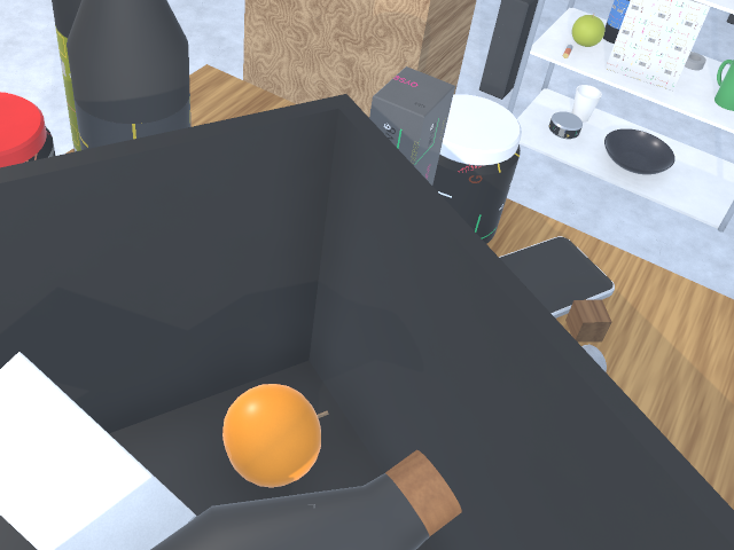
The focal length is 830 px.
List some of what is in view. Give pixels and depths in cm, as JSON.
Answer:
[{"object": "block", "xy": [588, 321], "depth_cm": 64.1}]

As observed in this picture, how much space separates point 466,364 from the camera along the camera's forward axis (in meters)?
0.415

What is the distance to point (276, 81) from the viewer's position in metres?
1.781

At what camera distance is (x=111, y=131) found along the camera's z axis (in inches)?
21.31

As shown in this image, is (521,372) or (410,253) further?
(410,253)

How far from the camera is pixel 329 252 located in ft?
1.705

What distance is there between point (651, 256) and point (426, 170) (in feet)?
4.962

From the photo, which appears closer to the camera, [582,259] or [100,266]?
[100,266]

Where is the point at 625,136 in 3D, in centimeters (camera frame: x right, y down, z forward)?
(68.9, -36.8, 221.8)

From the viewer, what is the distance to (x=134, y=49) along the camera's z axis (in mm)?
508

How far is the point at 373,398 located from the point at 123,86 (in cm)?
24.9

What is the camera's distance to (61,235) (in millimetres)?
415

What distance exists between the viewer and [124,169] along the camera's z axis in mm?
408

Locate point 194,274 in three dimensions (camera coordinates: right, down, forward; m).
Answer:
(-0.100, 0.000, 0.483)

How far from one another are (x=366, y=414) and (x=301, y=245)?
119 millimetres

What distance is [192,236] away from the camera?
18.20 inches

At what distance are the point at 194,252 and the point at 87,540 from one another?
0.175 metres

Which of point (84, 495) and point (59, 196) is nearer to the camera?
point (84, 495)
